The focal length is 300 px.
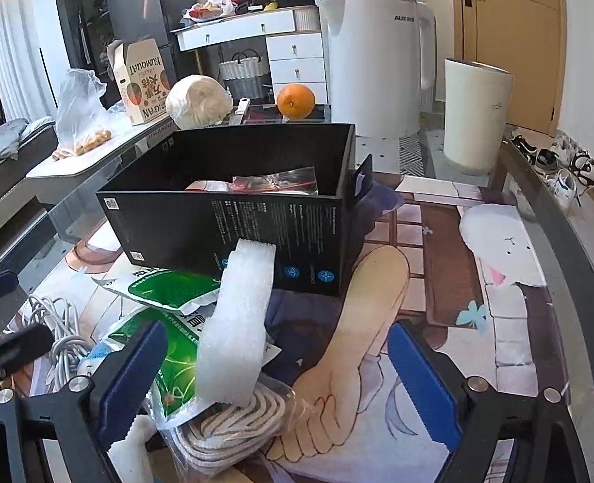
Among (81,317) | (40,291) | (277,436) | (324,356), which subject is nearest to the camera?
(277,436)

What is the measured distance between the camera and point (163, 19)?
1.457m

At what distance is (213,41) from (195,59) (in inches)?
12.61

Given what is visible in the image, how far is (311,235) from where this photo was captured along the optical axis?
16.4cm

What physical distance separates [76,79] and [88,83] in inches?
2.08

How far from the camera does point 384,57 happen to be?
0.331 m

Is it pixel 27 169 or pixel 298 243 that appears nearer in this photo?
pixel 298 243

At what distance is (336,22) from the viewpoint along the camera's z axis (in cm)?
32.5

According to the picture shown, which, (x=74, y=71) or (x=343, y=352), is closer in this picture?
(x=343, y=352)

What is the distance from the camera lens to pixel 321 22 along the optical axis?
135.8 cm

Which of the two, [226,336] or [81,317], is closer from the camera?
[226,336]

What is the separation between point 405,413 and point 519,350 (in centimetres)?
8.9

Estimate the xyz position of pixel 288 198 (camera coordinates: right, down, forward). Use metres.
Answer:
(-0.004, -0.022, 0.152)

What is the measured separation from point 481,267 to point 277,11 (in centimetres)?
180.4

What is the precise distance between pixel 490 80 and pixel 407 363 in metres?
0.293

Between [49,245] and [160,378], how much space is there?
0.968 ft

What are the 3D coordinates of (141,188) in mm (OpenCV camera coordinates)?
(-134, -47, 231)

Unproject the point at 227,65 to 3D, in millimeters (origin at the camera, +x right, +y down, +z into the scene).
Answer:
(-453, -1199, 1738)

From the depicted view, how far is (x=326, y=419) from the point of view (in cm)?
13.1

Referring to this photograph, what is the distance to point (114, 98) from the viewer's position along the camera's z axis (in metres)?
1.780

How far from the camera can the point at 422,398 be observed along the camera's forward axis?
7.6cm

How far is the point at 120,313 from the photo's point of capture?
0.623ft

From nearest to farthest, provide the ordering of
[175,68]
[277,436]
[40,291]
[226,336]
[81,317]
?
[226,336] → [277,436] → [81,317] → [40,291] → [175,68]
